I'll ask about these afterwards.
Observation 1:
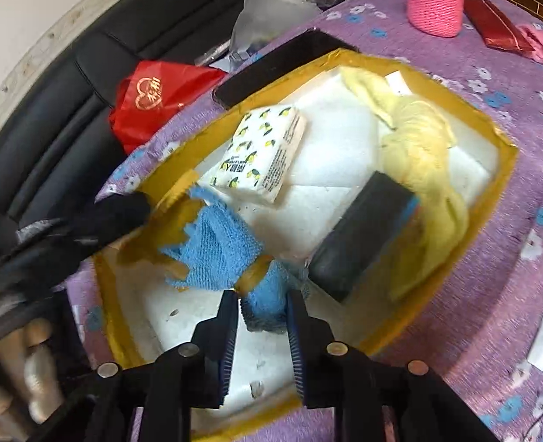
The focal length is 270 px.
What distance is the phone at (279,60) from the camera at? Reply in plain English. The camera is separated from the phone at (279,60) by 25.0 centimeters.
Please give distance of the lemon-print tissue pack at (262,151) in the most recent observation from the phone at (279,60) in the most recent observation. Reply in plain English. From the lemon-print tissue pack at (262,151) in the most recent observation to the phone at (279,60) in the most recent observation it is 14.9 centimeters.
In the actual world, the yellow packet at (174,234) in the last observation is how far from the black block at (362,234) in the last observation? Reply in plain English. The yellow packet at (174,234) in the last observation and the black block at (362,234) in the last observation are 10.6 centimeters apart.
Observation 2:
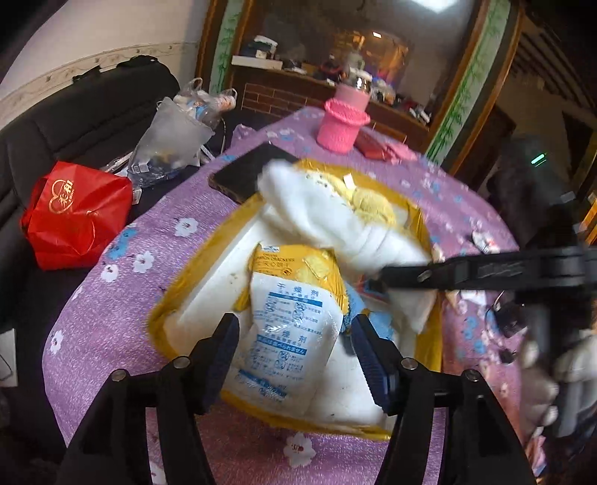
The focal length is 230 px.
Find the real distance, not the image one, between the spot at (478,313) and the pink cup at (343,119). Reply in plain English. From the spot at (478,313) to the pink cup at (343,119) it is 40.1 centimeters.
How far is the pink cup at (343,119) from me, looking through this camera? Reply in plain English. By my estimate, the pink cup at (343,119) is 36.9 centimeters from the camera.
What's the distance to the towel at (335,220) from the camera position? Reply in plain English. The towel at (335,220) has a depth from the camera of 16.5 centimeters.
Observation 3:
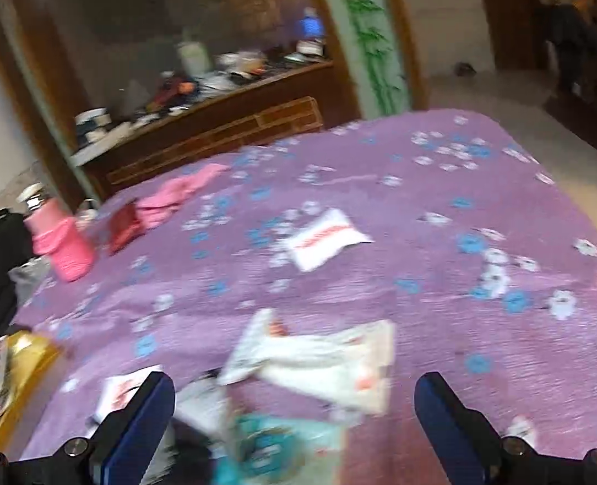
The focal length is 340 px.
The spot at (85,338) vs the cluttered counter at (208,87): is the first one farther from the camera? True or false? False
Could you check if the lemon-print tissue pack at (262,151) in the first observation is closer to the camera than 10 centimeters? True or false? False
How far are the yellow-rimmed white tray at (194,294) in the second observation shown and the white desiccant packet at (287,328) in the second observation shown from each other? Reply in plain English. The 3D distance between the yellow-rimmed white tray at (194,294) in the second observation shown and the white desiccant packet at (287,328) in the second observation shown comes to 7.3 centimeters.
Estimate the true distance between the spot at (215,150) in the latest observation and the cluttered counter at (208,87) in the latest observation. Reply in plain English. The estimated distance from the cluttered counter at (208,87) in the latest observation to the spot at (215,150) in the latest observation is 24.6 centimeters.
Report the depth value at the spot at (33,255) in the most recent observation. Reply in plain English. The distance from the camera to the spot at (33,255) in the most recent observation is 118.0 centimeters.
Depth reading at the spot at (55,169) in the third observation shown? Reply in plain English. The spot at (55,169) in the third observation shown lies at roughly 141.4 centimeters from the camera.
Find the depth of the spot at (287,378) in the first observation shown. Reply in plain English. In camera coordinates, the spot at (287,378) in the first observation shown has a depth of 14.6 centimeters.
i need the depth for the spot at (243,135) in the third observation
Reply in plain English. The image puts the spot at (243,135) in the third observation at a depth of 118.7 centimeters.
